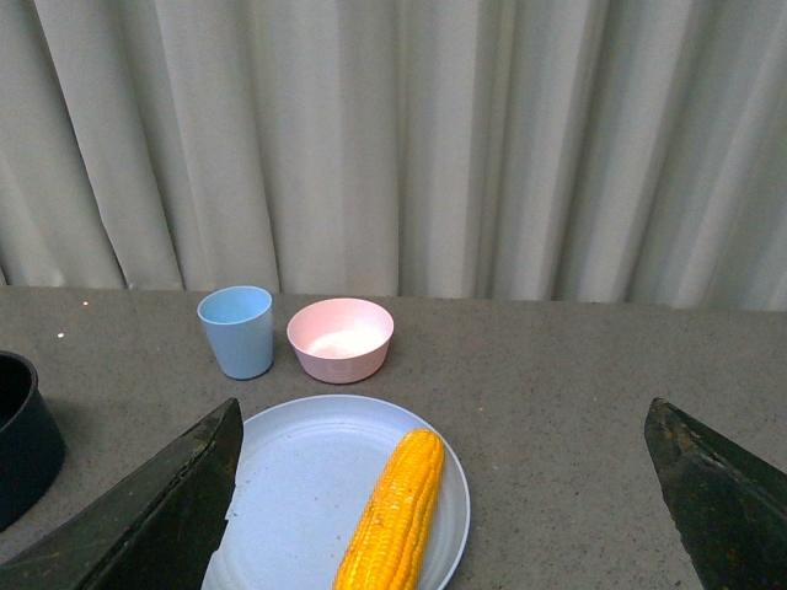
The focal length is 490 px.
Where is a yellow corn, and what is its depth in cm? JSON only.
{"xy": [384, 556], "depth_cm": 31.5}
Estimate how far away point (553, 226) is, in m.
0.65
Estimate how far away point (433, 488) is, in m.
0.37
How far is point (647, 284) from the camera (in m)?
0.71
